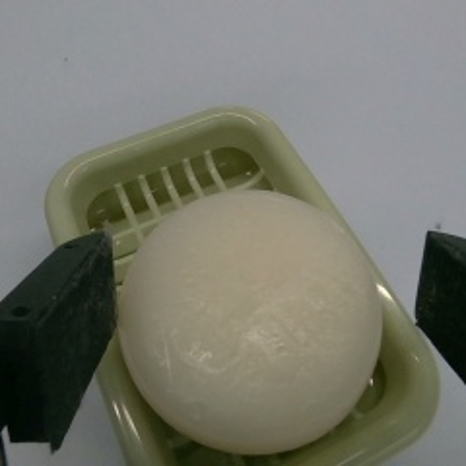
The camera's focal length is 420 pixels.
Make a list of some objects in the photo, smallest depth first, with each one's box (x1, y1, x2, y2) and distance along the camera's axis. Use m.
white round soap: [118, 190, 383, 454]; 0.097 m
green plastic soap dish: [45, 107, 439, 466]; 0.152 m

